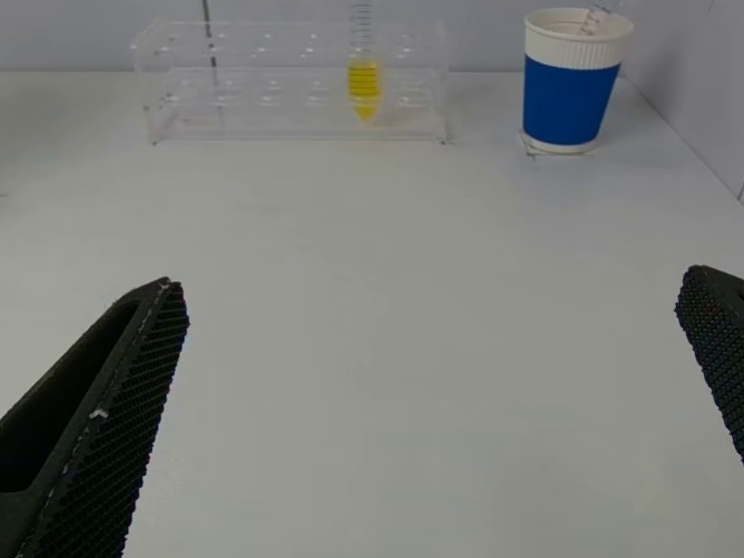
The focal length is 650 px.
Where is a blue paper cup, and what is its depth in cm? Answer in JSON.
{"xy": [571, 59], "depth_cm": 45.4}
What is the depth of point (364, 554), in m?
0.237
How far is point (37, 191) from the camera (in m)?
0.451
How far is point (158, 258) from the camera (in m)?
0.387
